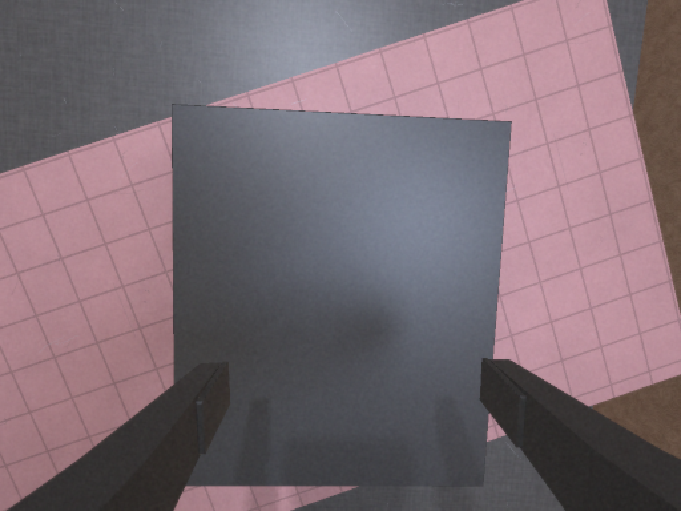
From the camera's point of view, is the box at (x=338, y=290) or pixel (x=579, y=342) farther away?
Pixel (x=579, y=342).

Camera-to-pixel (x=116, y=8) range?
~25.2 cm.

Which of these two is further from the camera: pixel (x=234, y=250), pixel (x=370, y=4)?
Pixel (x=370, y=4).

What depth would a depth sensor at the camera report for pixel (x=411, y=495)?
~29.8 cm.

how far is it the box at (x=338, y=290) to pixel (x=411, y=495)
~19.5 cm.

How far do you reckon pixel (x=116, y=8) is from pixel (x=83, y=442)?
~31.5 cm.

